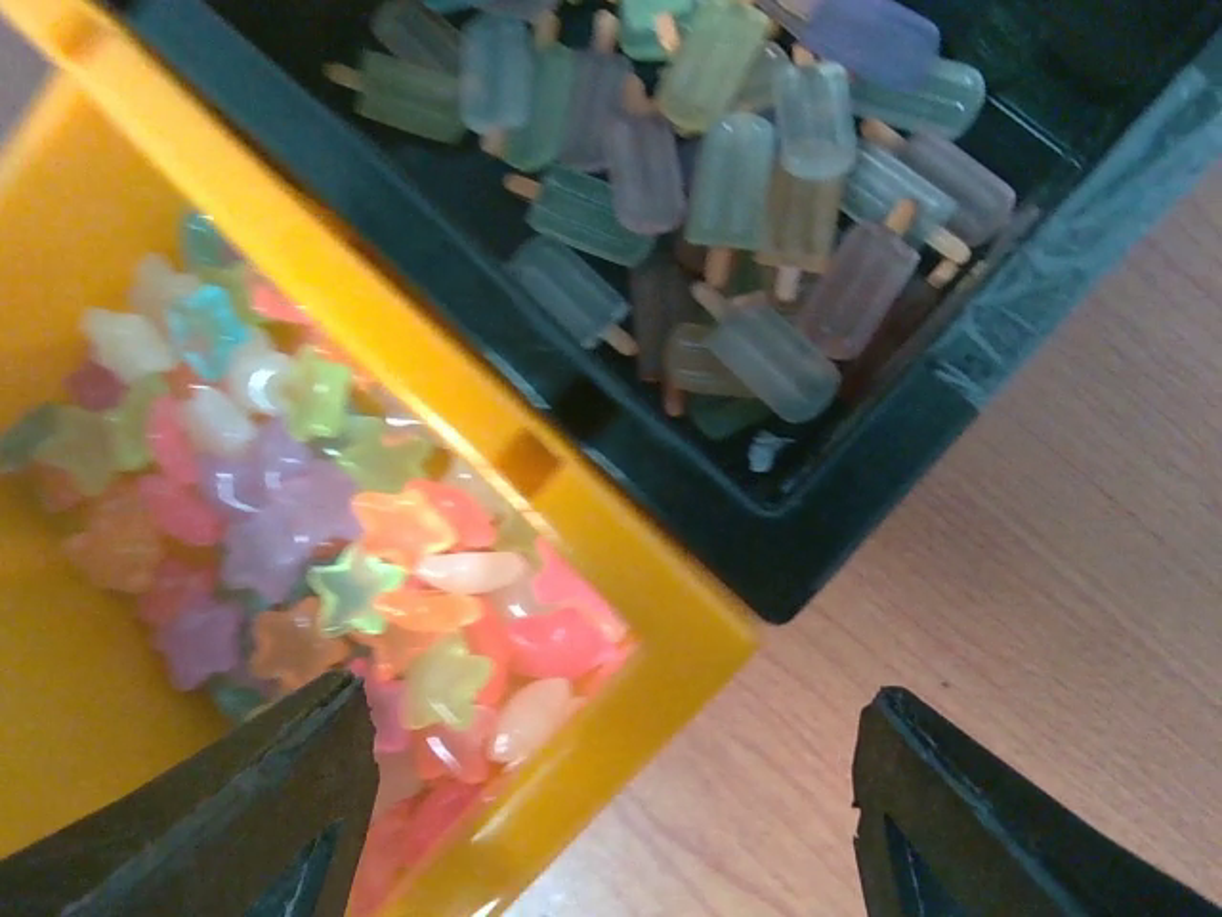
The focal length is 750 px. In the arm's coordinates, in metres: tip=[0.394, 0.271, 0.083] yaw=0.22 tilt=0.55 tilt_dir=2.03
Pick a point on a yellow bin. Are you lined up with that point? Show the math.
Yellow bin: at (104, 167)
Going straight down, the gripper lands at: (620, 722)
Offset right in the image ~ -0.115 m
Offset up in the image ~ 0.099 m
Image right, in the arm's axes = (cos(yaw), sin(yaw)) = (cos(0.22), sin(0.22)) = (0.976, 0.218)
Image up, in the arm's axes = (-sin(yaw), cos(yaw)) = (-0.218, 0.976)
Move = offset right * image right + offset up * image up = -0.115 * (0.976, 0.218) + 0.099 * (-0.218, 0.976) = (-0.134, 0.072) m
New position = tip + move = (0.394, 0.271) + (-0.134, 0.072) = (0.260, 0.343) m
Distance to move = sqrt((-0.134)**2 + 0.072**2) = 0.152 m
Lined up (within 0.02 m)? 0.152 >= 0.02, so no
